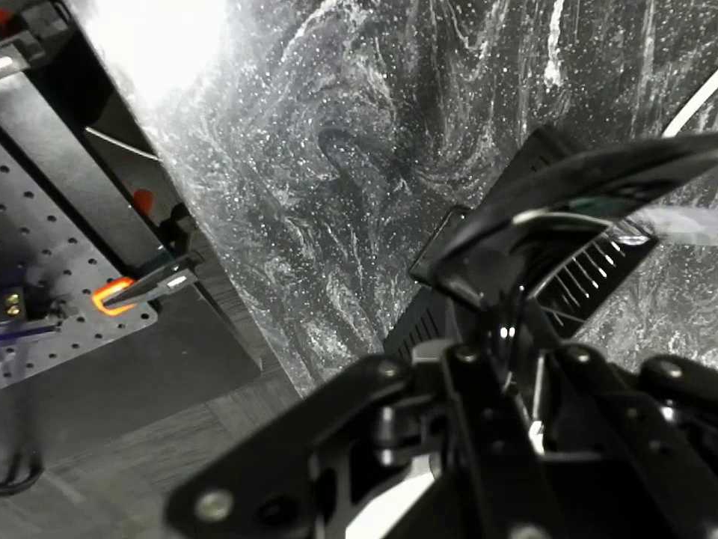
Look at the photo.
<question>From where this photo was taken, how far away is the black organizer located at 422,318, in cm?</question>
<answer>47.9 cm.</answer>
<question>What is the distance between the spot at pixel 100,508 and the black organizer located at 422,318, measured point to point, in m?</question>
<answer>1.657 m.</answer>
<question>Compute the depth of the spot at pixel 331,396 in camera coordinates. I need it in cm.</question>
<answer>11.0 cm.</answer>
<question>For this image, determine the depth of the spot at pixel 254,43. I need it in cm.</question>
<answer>35.2 cm.</answer>
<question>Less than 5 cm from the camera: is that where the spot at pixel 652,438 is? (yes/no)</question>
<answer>No.</answer>
